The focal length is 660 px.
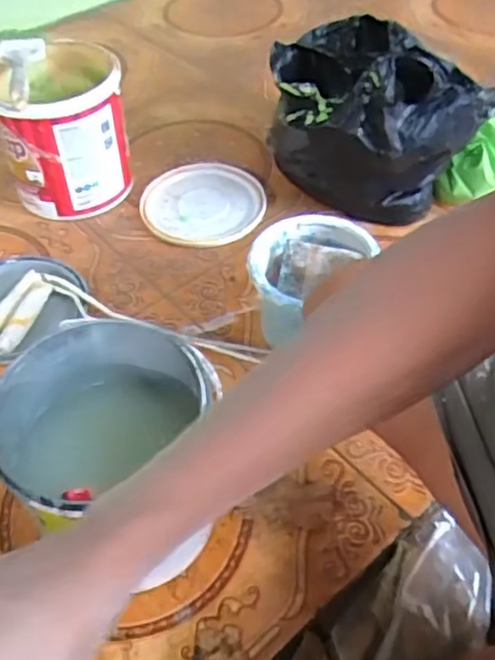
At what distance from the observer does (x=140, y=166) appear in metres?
1.043

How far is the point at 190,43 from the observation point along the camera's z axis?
132.0 cm

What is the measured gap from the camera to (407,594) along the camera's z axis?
2.031ft

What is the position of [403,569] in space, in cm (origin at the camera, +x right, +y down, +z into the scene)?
(14.6, 22.4, 63.6)

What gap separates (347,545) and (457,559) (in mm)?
102

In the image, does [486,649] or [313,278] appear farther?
[313,278]

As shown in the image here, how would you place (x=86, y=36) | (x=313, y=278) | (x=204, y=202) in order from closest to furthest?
(x=313, y=278), (x=204, y=202), (x=86, y=36)

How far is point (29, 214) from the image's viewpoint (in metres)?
0.963

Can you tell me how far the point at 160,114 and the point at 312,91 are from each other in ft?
1.403

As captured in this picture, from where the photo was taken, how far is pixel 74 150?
0.870 m

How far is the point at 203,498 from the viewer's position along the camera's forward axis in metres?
0.268

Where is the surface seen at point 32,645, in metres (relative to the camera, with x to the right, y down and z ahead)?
(-0.079, 0.116, 0.245)

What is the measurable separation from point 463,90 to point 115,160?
47.2 centimetres

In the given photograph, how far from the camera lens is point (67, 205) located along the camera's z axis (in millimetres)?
937

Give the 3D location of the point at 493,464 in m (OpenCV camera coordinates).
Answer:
(0.168, 0.091, 0.466)

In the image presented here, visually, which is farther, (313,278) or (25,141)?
(25,141)

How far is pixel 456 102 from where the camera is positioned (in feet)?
2.682

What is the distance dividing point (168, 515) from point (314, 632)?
417mm

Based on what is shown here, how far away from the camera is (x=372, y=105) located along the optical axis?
79.3cm

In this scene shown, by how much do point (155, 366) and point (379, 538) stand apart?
273 mm

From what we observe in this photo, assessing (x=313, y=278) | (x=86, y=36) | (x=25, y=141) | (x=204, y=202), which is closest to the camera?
(x=313, y=278)

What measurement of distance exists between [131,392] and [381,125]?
1.463ft

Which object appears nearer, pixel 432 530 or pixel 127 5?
pixel 432 530
